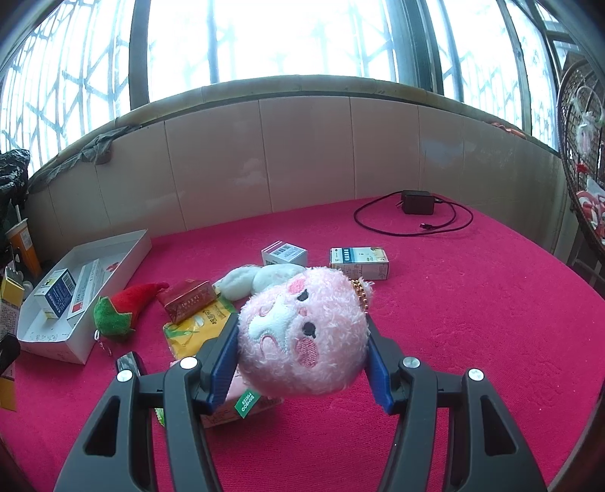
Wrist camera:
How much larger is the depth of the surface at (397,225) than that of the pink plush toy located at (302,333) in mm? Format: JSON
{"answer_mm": 300}
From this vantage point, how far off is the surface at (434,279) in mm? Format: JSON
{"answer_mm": 250}
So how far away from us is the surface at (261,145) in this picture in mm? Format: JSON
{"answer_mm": 431}
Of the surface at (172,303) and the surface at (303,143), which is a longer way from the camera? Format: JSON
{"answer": "surface at (303,143)"}
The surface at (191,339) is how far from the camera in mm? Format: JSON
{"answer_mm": 173}
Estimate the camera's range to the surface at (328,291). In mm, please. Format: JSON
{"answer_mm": 99}
